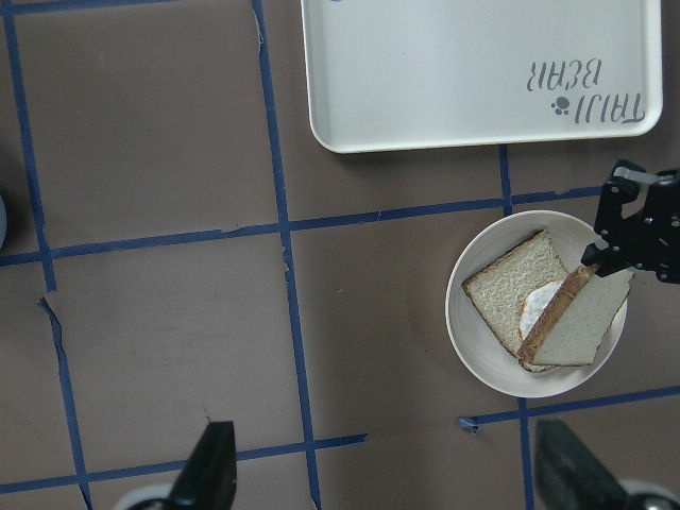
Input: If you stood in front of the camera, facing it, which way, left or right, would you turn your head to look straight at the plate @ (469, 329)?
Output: left
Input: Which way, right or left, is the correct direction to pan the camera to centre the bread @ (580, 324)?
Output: right
